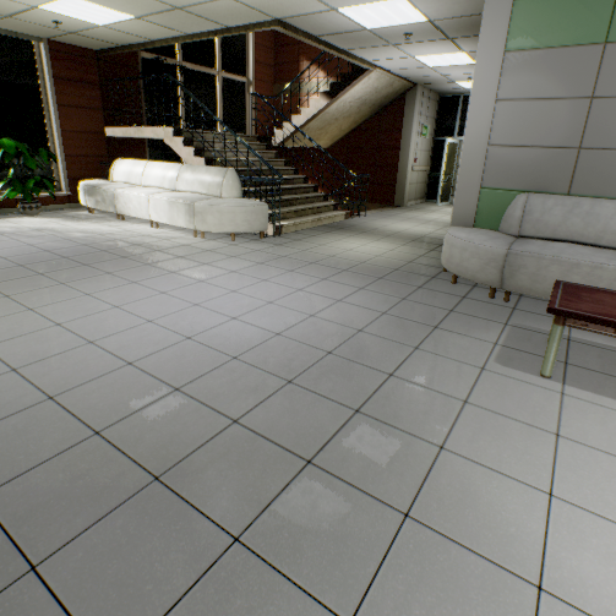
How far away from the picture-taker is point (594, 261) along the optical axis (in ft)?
11.9

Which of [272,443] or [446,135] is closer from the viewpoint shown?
[272,443]

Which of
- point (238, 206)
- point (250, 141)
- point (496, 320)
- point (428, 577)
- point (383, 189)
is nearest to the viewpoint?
point (428, 577)

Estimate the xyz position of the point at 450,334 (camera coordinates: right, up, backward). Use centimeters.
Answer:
(123, -22, -338)

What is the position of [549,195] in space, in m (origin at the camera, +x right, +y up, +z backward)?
(2.70, 1.27, -4.28)

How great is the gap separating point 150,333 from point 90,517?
1.69 meters

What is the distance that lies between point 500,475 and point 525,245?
2889 mm

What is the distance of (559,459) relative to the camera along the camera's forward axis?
81.0 inches

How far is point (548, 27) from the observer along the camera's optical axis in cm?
391

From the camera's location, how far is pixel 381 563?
1.53m

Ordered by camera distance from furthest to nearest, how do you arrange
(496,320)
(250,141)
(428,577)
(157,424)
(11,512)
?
(250,141), (496,320), (157,424), (11,512), (428,577)

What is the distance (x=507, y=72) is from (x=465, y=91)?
7.93 metres

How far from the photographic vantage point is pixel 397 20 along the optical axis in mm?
5357

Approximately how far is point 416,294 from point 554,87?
8.75 feet

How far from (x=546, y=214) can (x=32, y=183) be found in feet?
27.6

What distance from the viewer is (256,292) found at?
4164mm

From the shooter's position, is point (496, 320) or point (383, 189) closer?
point (496, 320)

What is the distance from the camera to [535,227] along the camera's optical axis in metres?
4.31

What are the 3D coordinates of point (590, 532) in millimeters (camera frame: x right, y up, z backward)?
(1176, -923, -1683)

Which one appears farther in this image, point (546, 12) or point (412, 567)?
point (546, 12)

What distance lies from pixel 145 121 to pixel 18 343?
8340 mm

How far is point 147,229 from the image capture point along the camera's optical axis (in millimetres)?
6869

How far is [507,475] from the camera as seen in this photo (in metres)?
1.95
